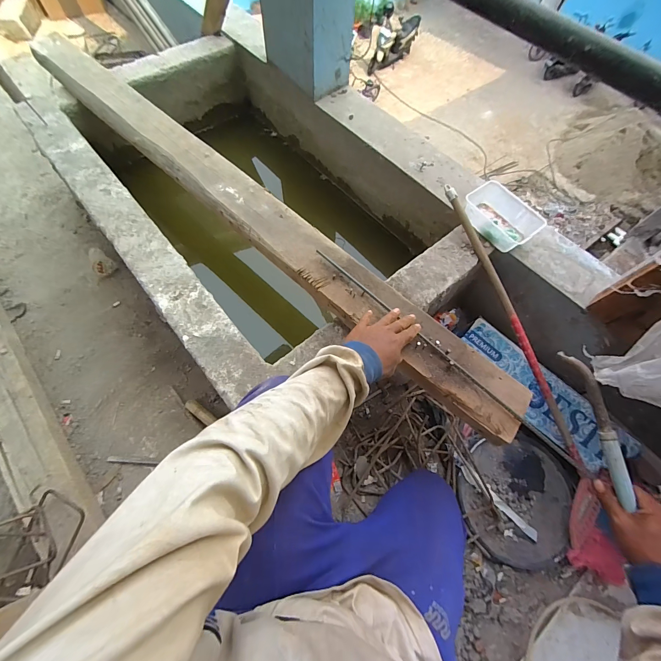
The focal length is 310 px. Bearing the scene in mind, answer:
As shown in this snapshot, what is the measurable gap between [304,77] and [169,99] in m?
0.462

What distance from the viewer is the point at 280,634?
0.905ft

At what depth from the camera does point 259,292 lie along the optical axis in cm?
146.4

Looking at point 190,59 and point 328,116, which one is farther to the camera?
point 190,59

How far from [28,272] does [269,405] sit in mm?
1181

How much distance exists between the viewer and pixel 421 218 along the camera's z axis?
2.922 feet

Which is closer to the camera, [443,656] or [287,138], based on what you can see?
[443,656]

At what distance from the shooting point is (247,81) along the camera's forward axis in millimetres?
1121

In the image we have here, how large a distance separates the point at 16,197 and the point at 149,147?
749mm

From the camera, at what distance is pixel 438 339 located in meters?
0.577

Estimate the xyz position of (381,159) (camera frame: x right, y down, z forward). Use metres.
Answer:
(0.141, -0.476, 0.868)

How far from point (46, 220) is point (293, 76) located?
0.962m

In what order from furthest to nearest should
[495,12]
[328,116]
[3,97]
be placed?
[3,97] → [328,116] → [495,12]

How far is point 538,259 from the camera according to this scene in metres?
0.725

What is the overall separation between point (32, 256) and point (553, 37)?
1.471 metres

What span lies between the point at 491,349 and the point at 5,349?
130.2cm

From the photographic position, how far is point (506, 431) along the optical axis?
516 mm

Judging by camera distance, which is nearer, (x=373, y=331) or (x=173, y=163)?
(x=373, y=331)

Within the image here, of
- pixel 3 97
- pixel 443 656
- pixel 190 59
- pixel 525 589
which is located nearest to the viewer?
pixel 443 656

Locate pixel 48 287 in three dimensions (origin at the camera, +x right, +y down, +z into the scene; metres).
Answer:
(-0.900, -0.138, 0.997)

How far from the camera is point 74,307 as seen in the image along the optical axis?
959 millimetres

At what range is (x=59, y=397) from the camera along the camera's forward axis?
845mm

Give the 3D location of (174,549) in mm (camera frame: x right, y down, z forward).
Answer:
(-96, 135, 193)
